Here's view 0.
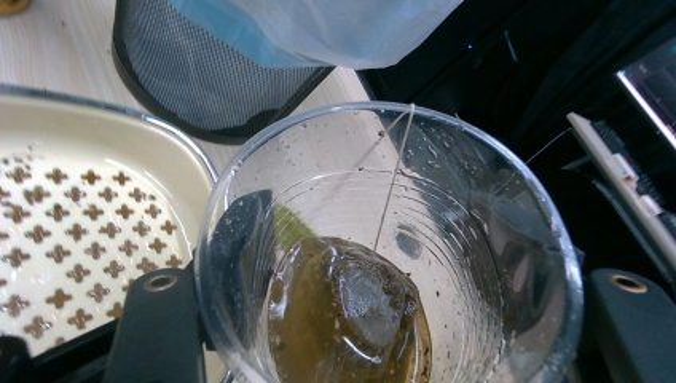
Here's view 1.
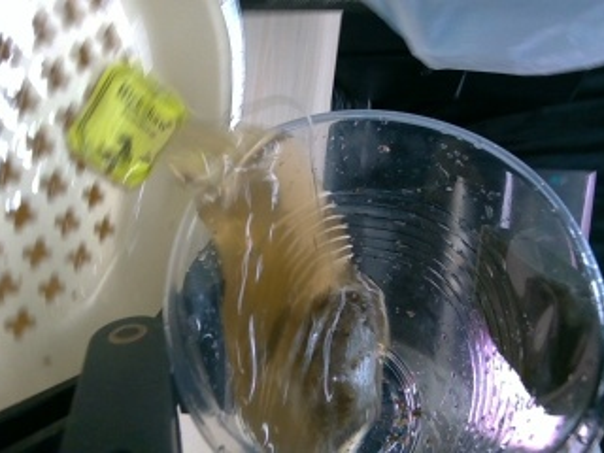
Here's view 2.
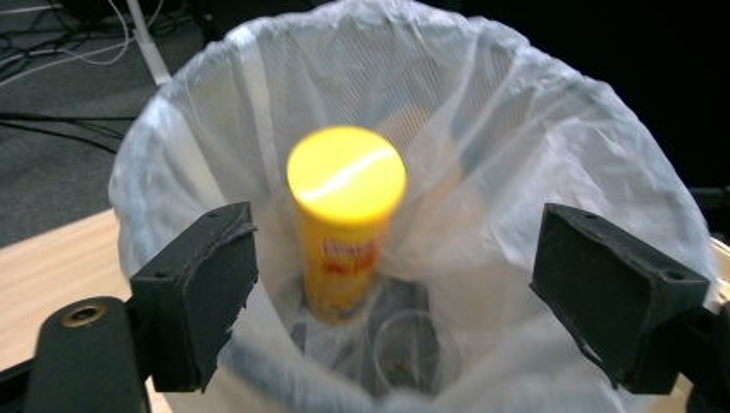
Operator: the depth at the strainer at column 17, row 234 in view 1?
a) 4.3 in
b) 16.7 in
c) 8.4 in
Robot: a) 4.3 in
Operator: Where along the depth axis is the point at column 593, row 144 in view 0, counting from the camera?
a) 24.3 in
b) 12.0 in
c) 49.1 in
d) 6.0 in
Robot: c) 49.1 in
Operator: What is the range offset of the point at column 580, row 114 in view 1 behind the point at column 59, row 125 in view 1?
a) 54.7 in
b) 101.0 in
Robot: a) 54.7 in
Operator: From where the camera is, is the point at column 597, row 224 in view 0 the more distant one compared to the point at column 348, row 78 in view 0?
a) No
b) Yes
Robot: b) Yes
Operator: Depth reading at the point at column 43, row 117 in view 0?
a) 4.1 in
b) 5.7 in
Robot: b) 5.7 in
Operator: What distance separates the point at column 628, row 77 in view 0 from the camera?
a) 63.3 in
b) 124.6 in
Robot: a) 63.3 in
